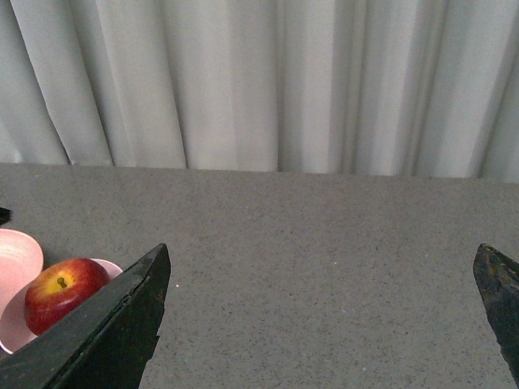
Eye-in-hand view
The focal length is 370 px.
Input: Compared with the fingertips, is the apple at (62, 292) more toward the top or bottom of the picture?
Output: Bottom.
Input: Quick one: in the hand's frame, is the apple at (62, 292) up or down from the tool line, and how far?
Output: Down: 21 cm.
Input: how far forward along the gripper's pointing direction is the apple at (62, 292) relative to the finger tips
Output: 17 cm.
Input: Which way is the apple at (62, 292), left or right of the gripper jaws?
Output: Left.
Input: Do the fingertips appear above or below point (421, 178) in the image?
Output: Below.
